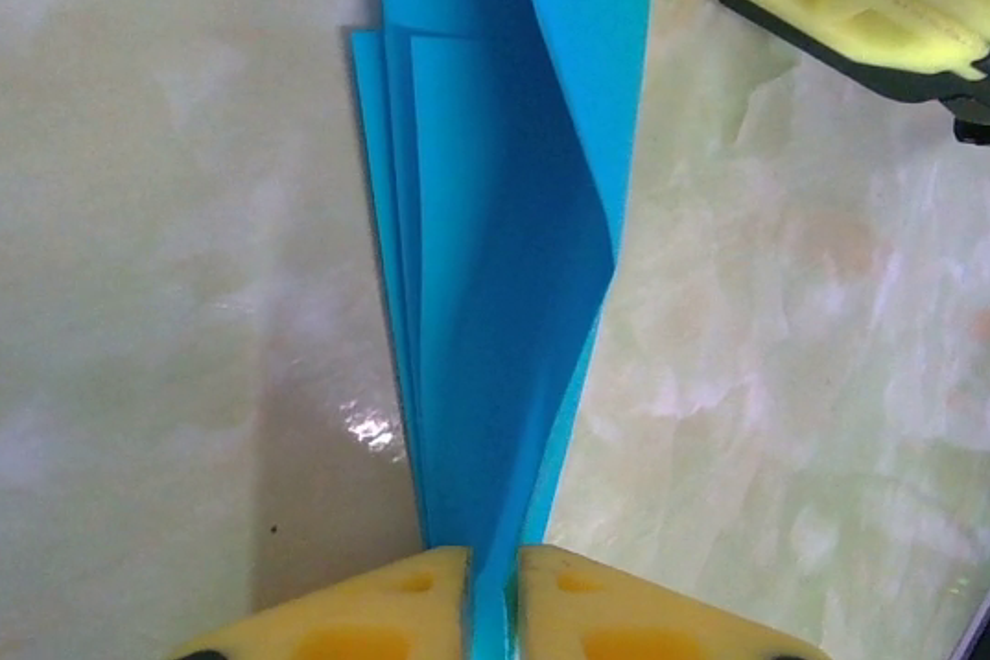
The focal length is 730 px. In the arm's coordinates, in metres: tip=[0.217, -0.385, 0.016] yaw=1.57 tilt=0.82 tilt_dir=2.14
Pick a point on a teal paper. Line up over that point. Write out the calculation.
Teal paper: pixel (498, 70)
Where the gripper would land: (493, 535)
Offset right in the picture ≈ -0.001 m
Offset up in the picture ≈ 0.059 m
Picture right, in the arm's axes = (cos(yaw), sin(yaw)) = (cos(1.57), sin(1.57)) = (0.001, 1.000)
Picture up, in the arm's axes = (-sin(yaw), cos(yaw)) = (-1.000, 0.001)
Move = offset right * picture right + offset up * picture up = -0.001 * (0.001, 1.000) + 0.059 * (-1.000, 0.001) = (-0.059, -0.001) m
New position = tip + move = (0.217, -0.385) + (-0.059, -0.001) = (0.158, -0.386) m
Length of the move = sqrt((-0.059)^2 + (-0.001)^2) = 0.059 m
Lined up before moving (within 0.02 m)? 0.059 >= 0.02, so no
